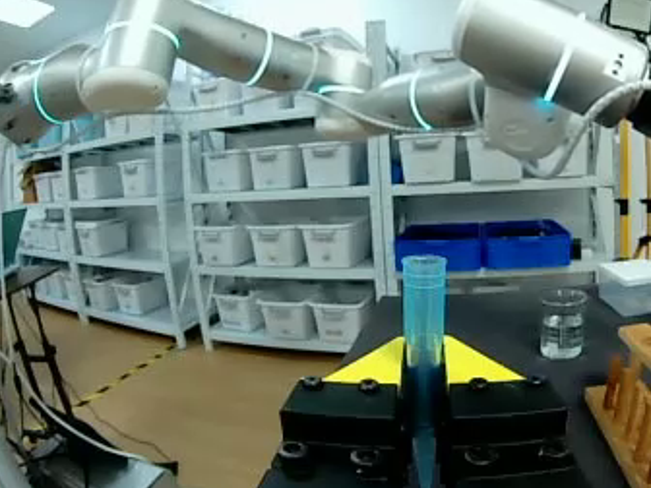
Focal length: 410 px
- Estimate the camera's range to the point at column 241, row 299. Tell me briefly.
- Depth: 238 centimetres.
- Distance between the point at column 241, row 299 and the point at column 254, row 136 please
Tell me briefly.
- Roughly 108 centimetres in a straight line.
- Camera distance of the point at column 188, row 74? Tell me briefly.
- Estimated at 226 centimetres.
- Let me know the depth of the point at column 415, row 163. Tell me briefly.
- Looks like 185 centimetres.
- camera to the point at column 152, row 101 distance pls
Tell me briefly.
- Somewhere near 52 centimetres.
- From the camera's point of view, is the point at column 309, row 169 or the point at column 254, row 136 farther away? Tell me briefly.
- Farther: the point at column 254, row 136
